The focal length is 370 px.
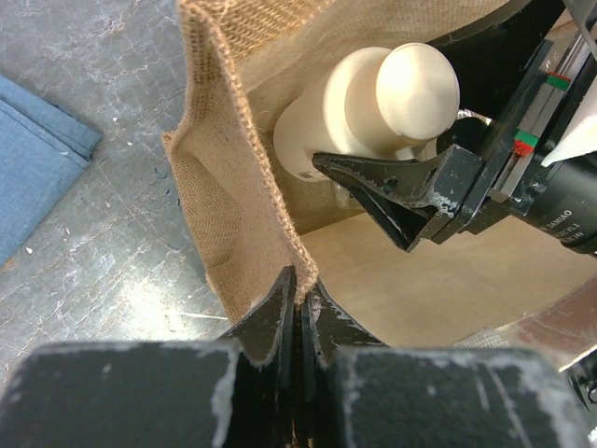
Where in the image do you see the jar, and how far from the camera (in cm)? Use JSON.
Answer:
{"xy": [359, 107], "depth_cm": 18.8}

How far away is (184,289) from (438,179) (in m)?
0.276

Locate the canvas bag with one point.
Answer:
(222, 177)

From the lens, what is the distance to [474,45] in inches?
7.18

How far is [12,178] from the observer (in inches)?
10.78

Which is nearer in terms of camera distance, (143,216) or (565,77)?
(565,77)

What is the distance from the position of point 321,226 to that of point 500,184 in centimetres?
22.4

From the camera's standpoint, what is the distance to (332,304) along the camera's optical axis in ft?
0.328

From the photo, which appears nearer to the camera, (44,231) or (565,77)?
(565,77)

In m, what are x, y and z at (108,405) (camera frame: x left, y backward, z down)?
(0.016, -0.030, 0.015)

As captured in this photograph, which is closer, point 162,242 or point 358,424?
point 358,424

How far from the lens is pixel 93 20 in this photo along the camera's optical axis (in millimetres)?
314

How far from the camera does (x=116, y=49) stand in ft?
1.049

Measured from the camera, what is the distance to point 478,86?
0.654 feet

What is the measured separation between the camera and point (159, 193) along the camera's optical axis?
13.18 inches

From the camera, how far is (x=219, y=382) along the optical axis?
0.102ft

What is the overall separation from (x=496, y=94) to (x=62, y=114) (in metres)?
0.309

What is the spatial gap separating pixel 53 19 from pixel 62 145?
0.116 m

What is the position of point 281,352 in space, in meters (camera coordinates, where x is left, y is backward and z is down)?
(0.004, -0.071, 0.025)
